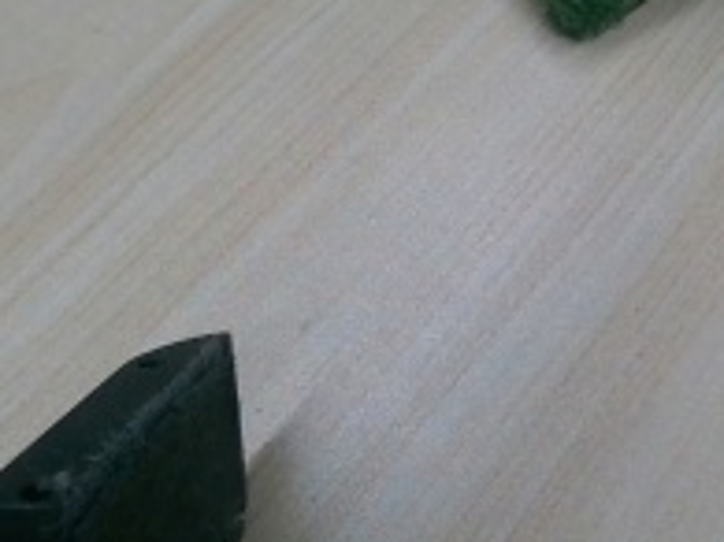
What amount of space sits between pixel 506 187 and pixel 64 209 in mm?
69

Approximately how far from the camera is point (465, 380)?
109 millimetres

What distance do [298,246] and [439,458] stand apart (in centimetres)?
4.0

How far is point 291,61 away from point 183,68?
18 millimetres

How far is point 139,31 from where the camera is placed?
0.154 m

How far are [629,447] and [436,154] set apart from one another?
5.6 cm

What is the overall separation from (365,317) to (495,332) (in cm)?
1.9

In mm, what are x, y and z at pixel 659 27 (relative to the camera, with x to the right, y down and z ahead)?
(53, -43, 140)

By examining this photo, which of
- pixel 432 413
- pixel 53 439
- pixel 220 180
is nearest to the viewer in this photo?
pixel 53 439

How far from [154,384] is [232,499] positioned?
19 millimetres

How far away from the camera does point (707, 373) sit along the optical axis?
0.105m

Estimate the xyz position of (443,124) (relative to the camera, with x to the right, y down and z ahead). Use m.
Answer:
(0.014, -0.024, 0.134)

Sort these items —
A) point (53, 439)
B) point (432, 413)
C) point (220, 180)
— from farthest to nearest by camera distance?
point (220, 180) → point (432, 413) → point (53, 439)

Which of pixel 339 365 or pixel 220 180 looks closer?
pixel 339 365

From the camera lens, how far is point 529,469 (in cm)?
10.1

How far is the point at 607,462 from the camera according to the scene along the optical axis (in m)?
0.100

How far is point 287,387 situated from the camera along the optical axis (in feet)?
0.369

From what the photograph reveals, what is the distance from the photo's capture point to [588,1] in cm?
13.6

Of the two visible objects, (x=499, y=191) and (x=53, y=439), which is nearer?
(x=53, y=439)

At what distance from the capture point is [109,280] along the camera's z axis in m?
0.126

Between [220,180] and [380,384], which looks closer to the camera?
[380,384]

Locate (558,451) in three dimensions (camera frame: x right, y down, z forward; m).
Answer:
(0.026, 0.024, 0.102)

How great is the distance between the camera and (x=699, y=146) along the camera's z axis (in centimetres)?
12.5
